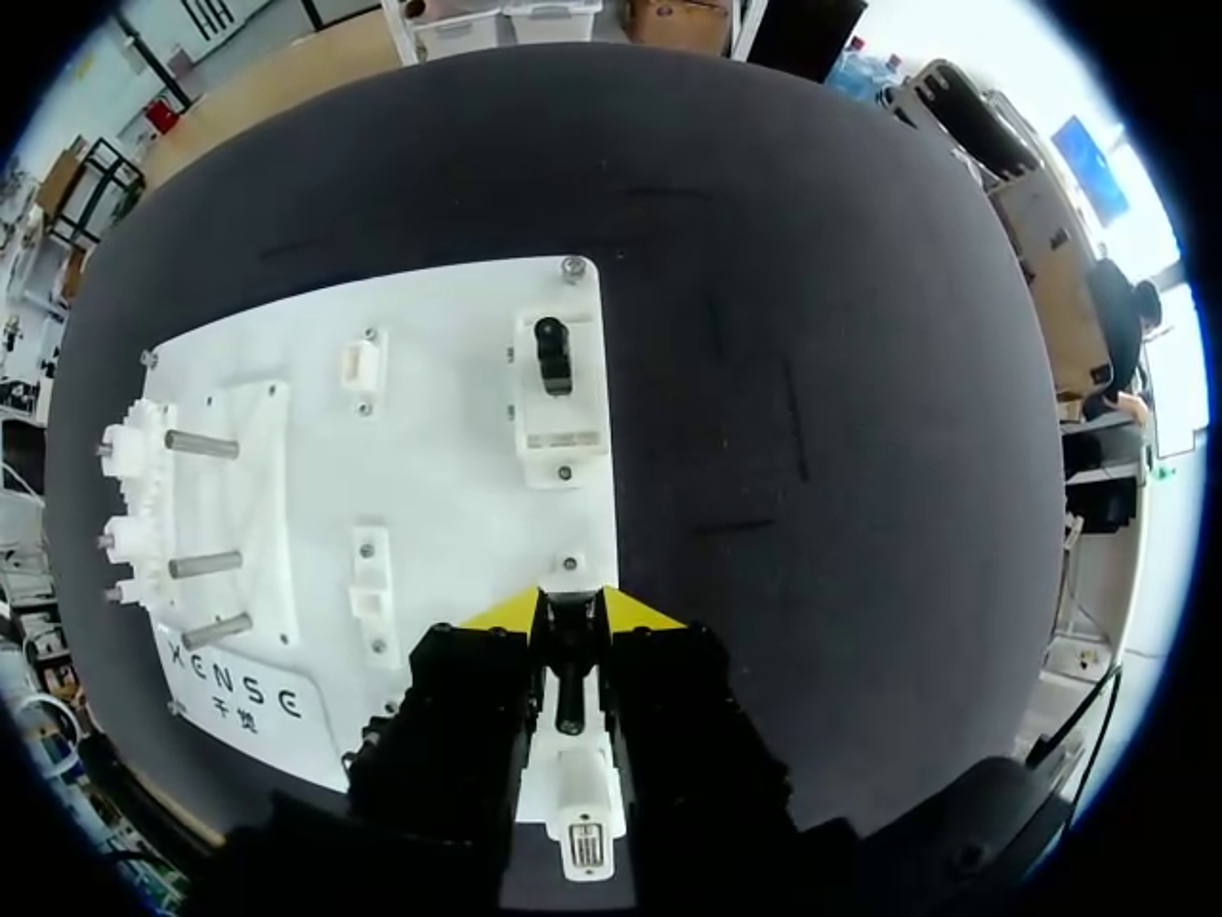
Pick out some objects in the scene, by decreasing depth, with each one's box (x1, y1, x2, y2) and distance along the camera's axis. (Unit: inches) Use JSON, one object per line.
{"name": "white plastic board", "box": [145, 256, 617, 791], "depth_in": 5.5}
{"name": "white plastic bracket", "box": [538, 550, 605, 594], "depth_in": 5.5}
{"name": "white plastic bracket", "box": [349, 527, 403, 671], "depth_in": 5.2}
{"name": "white plastic bracket", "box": [340, 327, 388, 416], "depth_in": 5.2}
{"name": "white plastic bracket", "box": [512, 260, 611, 489], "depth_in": 5.0}

